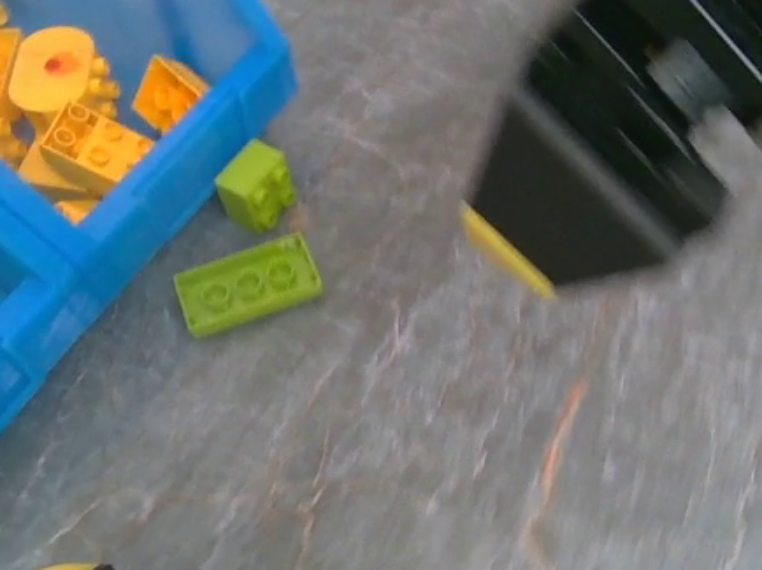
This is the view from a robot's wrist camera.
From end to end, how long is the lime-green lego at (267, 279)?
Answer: 65 mm.
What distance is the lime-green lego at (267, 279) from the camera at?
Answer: 330 mm.
